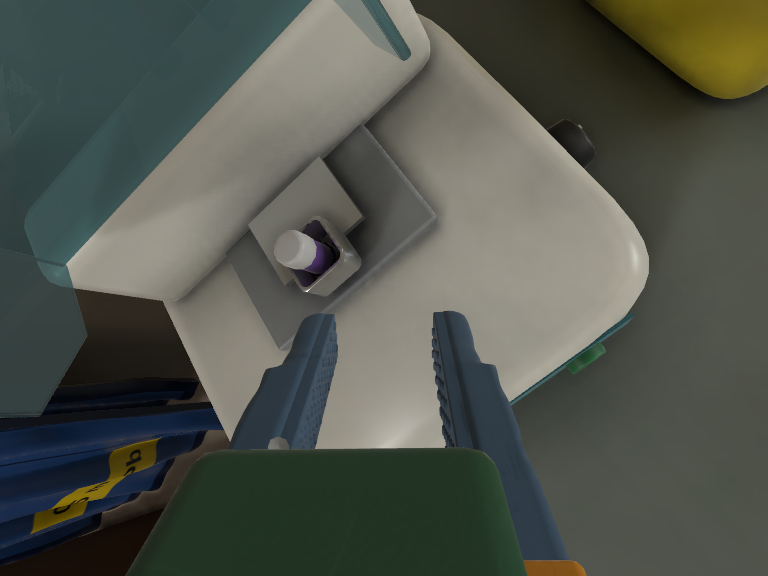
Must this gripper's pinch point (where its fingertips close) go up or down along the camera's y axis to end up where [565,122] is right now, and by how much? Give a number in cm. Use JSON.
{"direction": "up", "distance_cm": 9.3}

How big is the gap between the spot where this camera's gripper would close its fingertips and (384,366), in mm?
54

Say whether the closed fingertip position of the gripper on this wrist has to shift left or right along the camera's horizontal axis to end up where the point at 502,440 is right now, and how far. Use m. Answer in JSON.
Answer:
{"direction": "right", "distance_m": 0.024}

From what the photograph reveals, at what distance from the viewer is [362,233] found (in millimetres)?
225

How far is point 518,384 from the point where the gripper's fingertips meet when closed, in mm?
67

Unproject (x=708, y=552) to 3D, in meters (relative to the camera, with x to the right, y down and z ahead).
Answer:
(0.150, 0.122, 0.222)

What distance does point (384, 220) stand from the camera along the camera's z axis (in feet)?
0.72

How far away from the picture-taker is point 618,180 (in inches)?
10.25

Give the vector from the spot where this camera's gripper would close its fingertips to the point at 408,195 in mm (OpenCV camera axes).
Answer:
(11, -58, 50)

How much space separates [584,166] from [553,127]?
2.3cm

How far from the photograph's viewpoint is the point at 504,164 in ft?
0.69

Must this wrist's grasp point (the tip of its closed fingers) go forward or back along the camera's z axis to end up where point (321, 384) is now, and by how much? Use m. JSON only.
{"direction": "back", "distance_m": 0.032}

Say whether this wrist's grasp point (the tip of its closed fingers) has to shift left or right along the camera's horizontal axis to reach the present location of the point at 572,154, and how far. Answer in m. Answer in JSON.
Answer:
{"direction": "right", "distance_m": 0.086}

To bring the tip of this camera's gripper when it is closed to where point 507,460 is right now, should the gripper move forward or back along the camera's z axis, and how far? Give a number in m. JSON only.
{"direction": "back", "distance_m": 0.075}

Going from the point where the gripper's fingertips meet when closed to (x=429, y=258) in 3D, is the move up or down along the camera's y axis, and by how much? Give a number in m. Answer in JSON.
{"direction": "up", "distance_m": 0.030}

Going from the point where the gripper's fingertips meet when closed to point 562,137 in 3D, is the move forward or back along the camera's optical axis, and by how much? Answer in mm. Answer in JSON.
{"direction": "forward", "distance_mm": 52}

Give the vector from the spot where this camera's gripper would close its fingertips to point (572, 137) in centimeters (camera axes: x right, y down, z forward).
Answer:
(8.6, -8.5, 5.1)

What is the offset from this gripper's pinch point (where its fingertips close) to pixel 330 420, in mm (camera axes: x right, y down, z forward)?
(-25, 46, 58)
